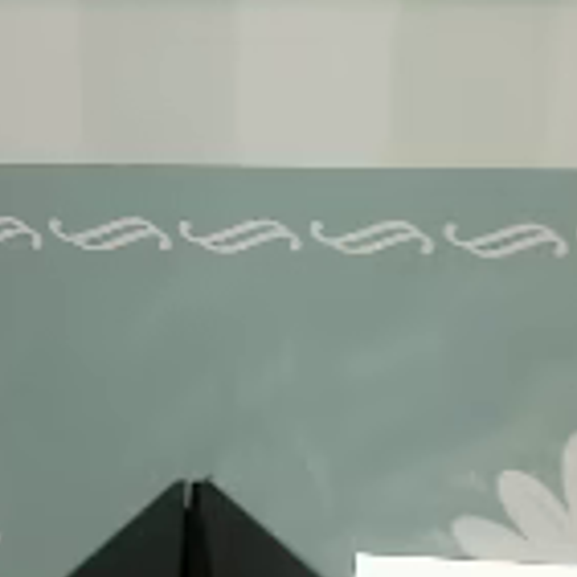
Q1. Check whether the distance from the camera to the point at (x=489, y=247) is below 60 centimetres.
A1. Yes.

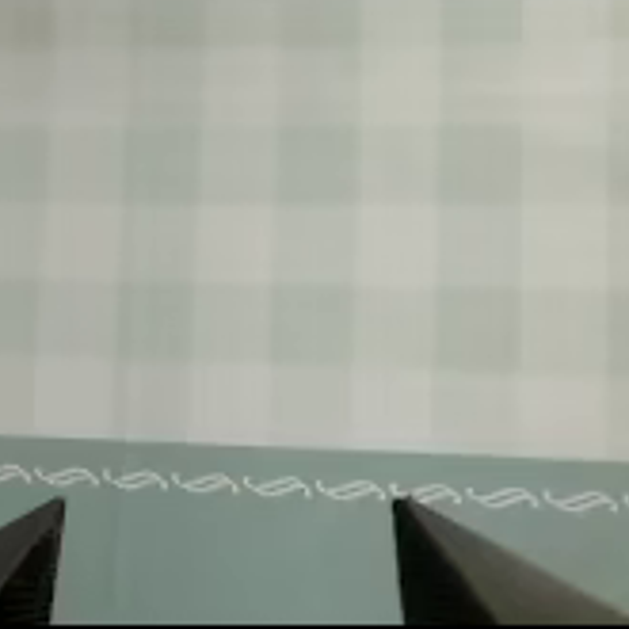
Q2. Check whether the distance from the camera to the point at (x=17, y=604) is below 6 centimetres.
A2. No.

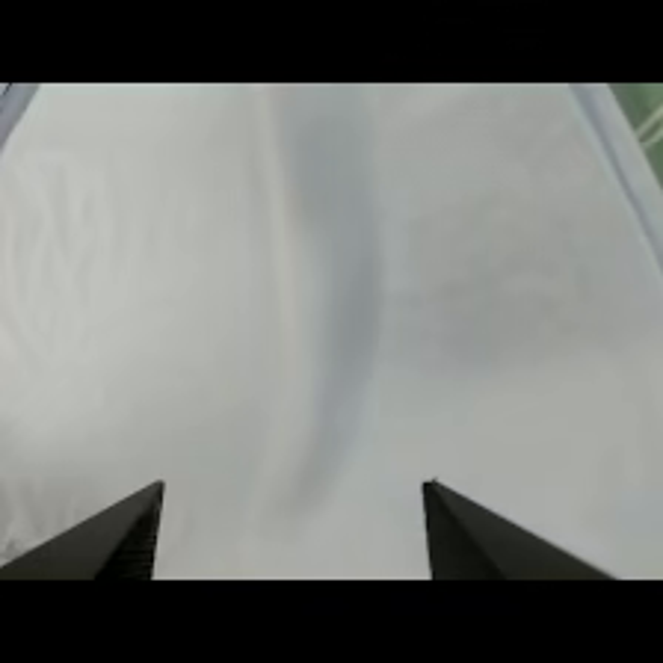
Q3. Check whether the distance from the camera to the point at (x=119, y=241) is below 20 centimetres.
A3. No.

